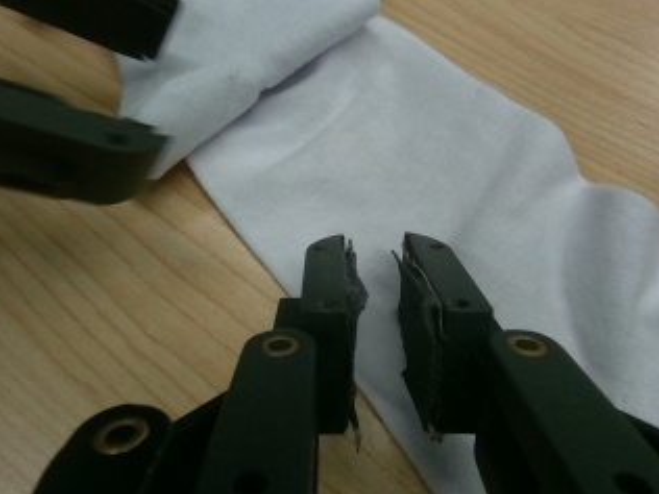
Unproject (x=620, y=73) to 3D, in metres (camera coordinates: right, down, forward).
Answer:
(0.090, -0.054, 0.139)

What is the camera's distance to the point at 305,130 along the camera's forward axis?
14.2 centimetres

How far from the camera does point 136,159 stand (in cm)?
9.6

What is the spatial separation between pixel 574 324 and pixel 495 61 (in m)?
0.088

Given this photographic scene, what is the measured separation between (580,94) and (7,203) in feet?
0.592

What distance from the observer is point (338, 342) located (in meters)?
0.074

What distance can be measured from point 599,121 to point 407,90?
0.189 ft

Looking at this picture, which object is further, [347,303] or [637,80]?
[637,80]

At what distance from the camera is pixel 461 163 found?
0.130 metres

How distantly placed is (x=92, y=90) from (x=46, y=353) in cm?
9.3

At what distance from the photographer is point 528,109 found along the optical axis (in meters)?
0.136

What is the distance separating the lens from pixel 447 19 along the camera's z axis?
6.16 inches

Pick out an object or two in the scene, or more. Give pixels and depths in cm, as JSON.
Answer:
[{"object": "sock", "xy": [476, 163], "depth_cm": 13.0}]

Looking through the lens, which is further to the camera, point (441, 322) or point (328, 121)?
point (328, 121)

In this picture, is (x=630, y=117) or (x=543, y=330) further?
(x=630, y=117)

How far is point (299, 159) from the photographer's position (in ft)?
0.450

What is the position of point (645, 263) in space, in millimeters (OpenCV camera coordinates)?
(79, 4, 112)

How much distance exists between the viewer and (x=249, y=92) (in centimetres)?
14.0
